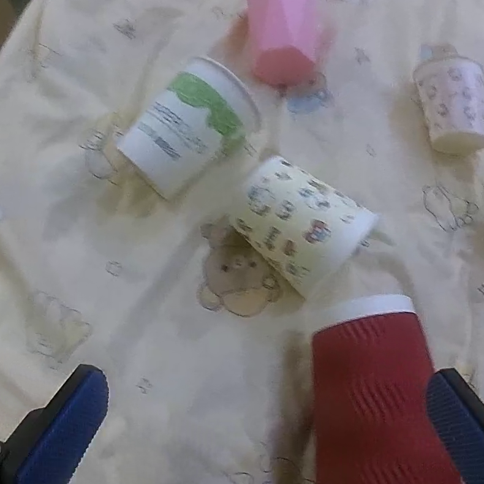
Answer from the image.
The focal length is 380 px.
<question>To pick up the patterned cup at (301, 225), how wide is it across in inches?</question>
<answer>2.8</answer>
<question>Tell me the distance between the camera and the green-and-white cup at (190, 127). Report lengths in inches.</question>
<answer>8.6</answer>
<question>From where the camera stands, is the red ribbed cup at (380, 427) or the small printed cup at (454, 105) closer?</question>
<answer>red ribbed cup</answer>
<question>Farther one, the pink cup at (285, 29) or the patterned cup at (301, 225)?</question>
<answer>pink cup</answer>
<question>What's the depth to the cream bedspread at (80, 261) in inches?</question>
<answer>9.2</answer>
